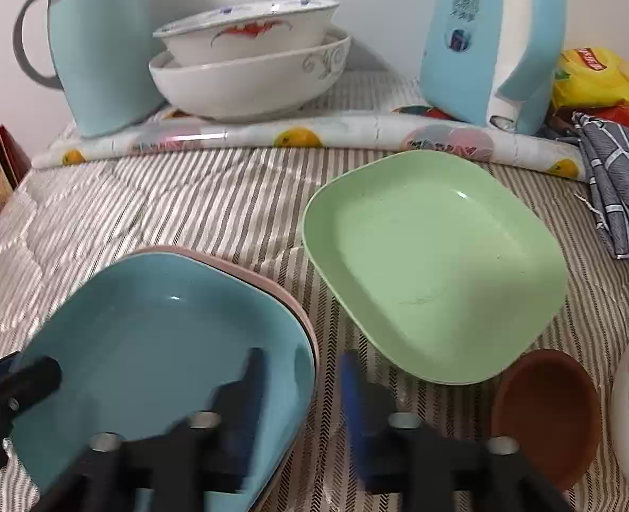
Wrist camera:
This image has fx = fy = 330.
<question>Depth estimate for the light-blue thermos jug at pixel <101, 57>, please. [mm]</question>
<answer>The range from the camera to the light-blue thermos jug at pixel <101, 57> is 240mm.</answer>
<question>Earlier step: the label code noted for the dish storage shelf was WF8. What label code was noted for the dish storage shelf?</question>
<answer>It was WF8.</answer>
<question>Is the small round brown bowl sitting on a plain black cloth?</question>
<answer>No, the cloth under the brown bowl is striped in light and dark tones.</answer>
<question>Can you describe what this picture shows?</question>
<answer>Black gripper fingers are over a striped cloth with blue, pink and green plates and a small brown bowl, while white bowls, light-blue jugs and a printed roll sit behind them.</answer>
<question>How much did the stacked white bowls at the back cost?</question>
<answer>I can't tell the price of the bowls from a photo.</answer>
